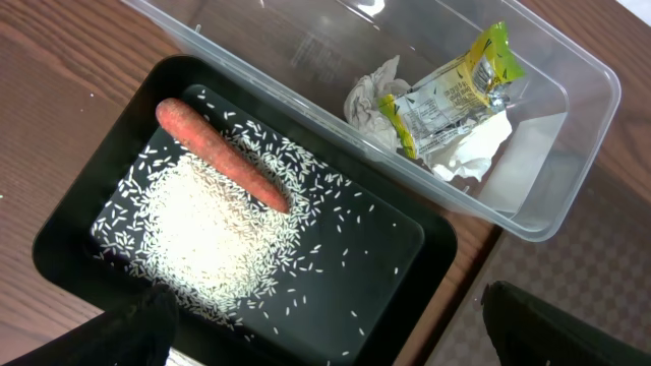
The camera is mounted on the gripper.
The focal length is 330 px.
**Do you know how wide the orange-brown sausage is? Round it.**
1 in

**Tell me the actual length of the orange-brown sausage. Round it.**
5 in

**The green-and-white wrapper at (447, 97) to the orange-brown sausage at (220, 153), how far? Round it.**
7 in

**Which one is farther, camera-wise: the black tray or the green-and-white wrapper?**
The black tray

